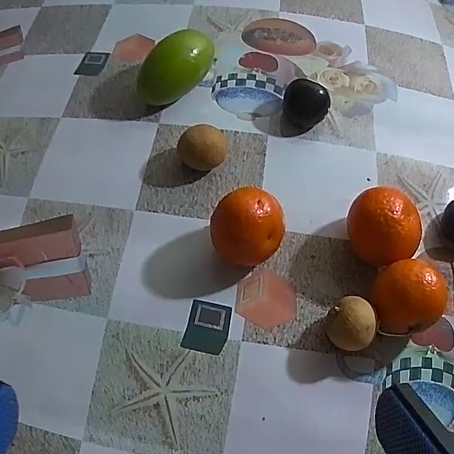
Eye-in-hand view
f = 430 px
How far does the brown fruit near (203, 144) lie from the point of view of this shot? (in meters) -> Roughly 0.225 m from the viewpoint.
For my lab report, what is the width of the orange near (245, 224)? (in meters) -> I'd estimate 0.035 m.
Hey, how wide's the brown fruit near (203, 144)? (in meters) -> I'd say 0.027 m.
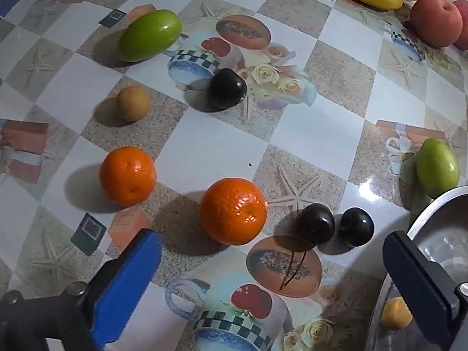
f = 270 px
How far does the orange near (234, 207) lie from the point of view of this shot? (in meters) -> Roughly 0.146 m from the viewpoint.
